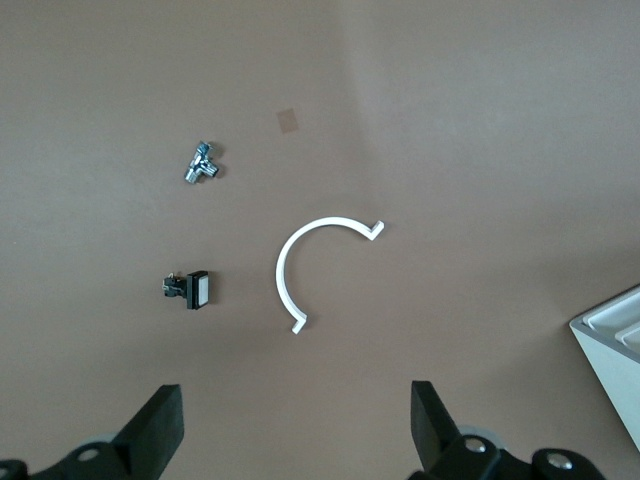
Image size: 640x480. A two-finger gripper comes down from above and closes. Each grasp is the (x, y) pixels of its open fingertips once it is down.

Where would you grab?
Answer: [[353, 246], [369, 208]]

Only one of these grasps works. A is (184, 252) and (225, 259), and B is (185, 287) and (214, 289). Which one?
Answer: B

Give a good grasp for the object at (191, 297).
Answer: [[180, 288], [220, 295]]

